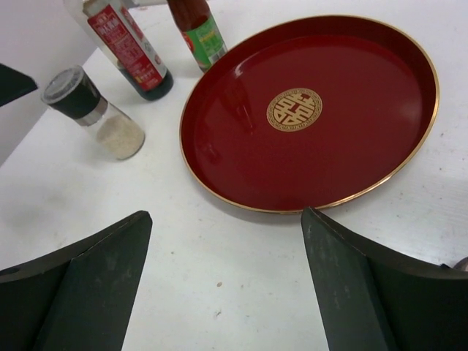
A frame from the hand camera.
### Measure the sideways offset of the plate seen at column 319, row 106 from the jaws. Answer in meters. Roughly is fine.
right 0.11

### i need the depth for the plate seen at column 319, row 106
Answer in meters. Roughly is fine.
0.35

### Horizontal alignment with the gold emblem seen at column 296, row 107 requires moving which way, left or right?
right

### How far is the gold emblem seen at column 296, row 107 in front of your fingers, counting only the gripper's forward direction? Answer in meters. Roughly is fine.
0.22

